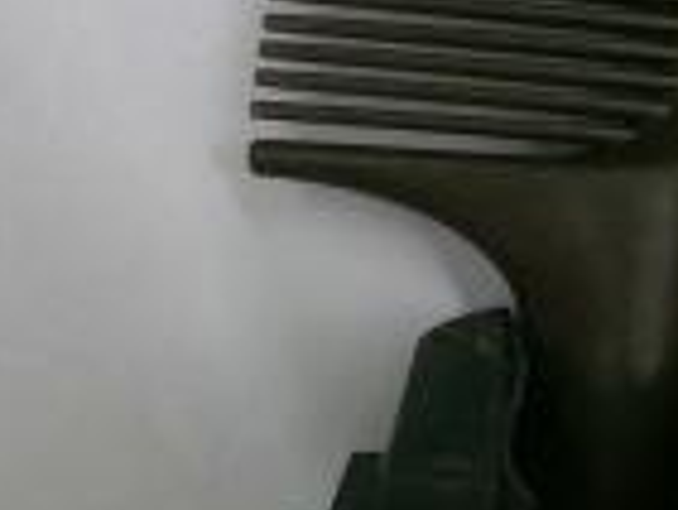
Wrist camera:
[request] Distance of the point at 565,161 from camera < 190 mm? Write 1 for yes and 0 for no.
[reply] 1
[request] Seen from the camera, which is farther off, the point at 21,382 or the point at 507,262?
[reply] The point at 21,382
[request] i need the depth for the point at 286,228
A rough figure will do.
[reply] About 104 mm
